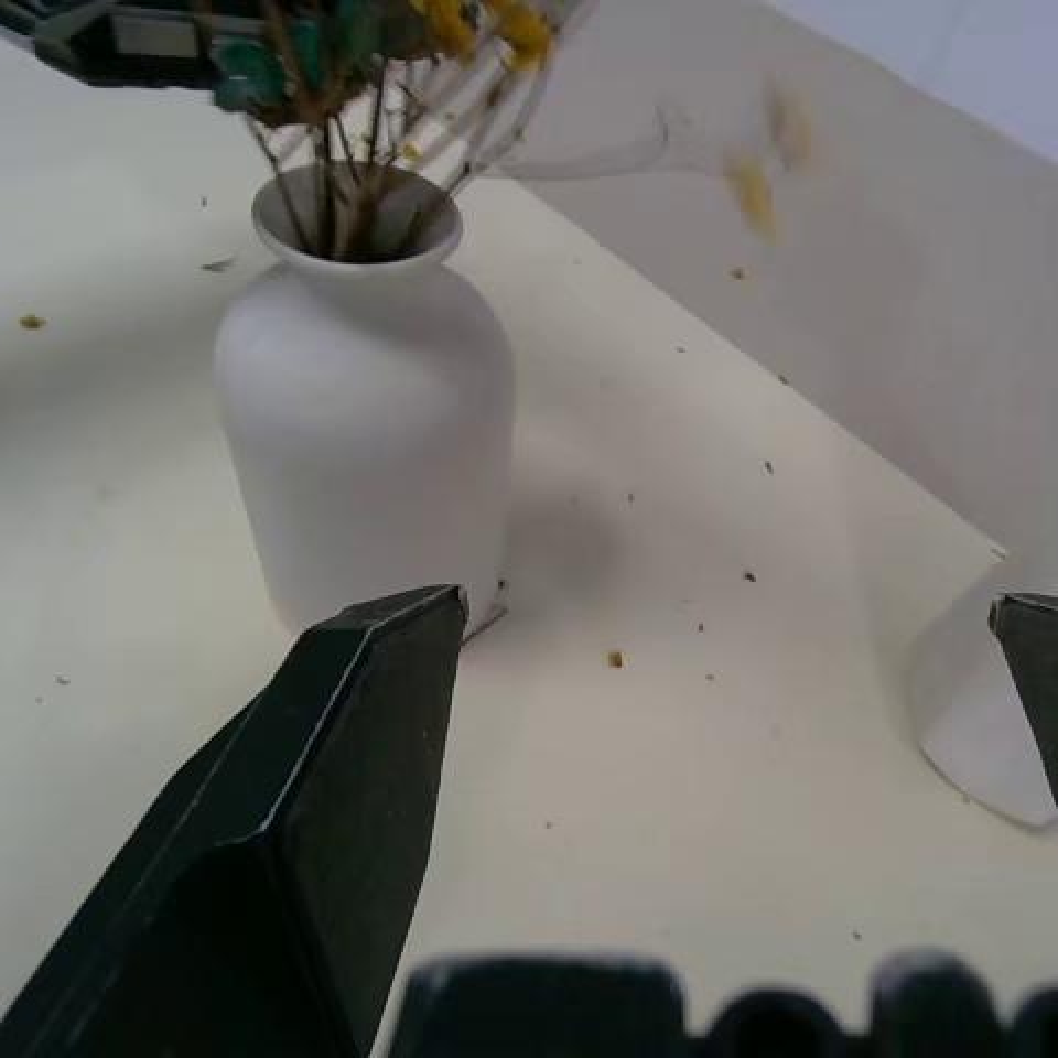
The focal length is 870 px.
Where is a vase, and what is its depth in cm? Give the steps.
Pixel: (364, 373)
Endpoints: (221, 400), (512, 400)
Apparent span = 512 - 221 = 291 px
Real span: about 7.0 cm
Distance = focal length * real span / apparent span = 870 * 7.0 / 291 = 20.9 cm
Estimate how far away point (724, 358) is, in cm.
43.0
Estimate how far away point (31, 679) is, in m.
0.247
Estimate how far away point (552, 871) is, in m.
0.246
